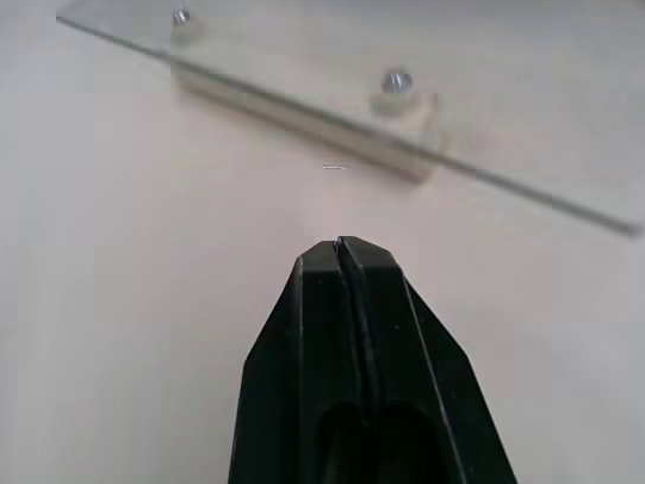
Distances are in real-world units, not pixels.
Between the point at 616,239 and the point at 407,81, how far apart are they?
81 millimetres

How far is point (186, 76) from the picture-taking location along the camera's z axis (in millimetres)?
196

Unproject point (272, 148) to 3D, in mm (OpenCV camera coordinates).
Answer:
(-18, -33, 164)

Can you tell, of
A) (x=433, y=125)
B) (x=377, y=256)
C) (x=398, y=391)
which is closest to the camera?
(x=398, y=391)

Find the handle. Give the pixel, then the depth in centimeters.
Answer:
[301, 101], 16.9 centimeters

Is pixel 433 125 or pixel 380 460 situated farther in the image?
pixel 433 125

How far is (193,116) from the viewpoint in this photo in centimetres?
18.4

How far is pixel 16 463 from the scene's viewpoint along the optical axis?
132mm

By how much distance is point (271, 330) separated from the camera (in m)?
0.07

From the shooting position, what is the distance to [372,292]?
0.07 metres

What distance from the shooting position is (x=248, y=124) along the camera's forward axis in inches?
6.83

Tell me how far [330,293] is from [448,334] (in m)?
0.02

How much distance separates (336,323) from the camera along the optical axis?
0.219ft

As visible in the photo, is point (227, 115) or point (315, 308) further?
point (227, 115)

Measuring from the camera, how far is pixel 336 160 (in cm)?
15.3

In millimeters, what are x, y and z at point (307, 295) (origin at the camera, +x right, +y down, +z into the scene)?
(-2, 8, 71)
